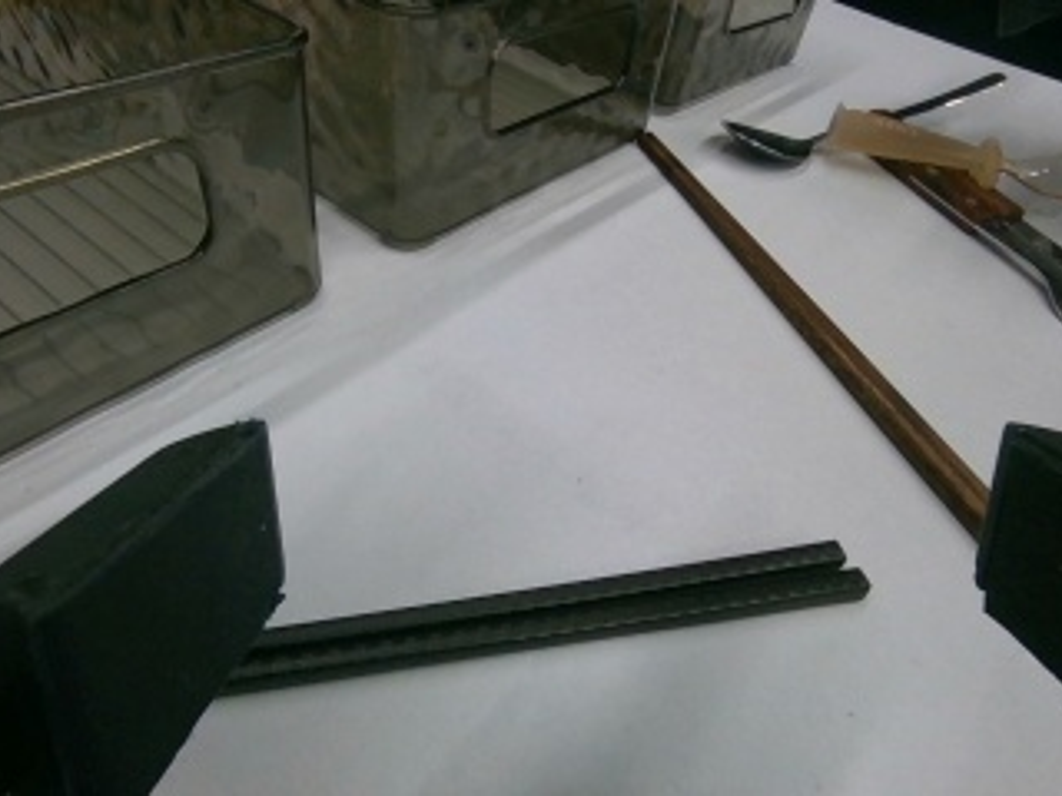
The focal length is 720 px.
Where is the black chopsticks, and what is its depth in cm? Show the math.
Location: (559, 605)
Endpoints: (538, 588), (547, 643)
Span in the image = sqrt((547 - 538)**2 + (643 - 588)**2) = 56 px
True span ~ 1.2 cm
Depth = focal length * true span / span in the image = 720 * 1.2 / 56 = 15.4 cm
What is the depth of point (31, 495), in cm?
15.9
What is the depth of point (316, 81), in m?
0.218
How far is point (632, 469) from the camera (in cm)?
19.1
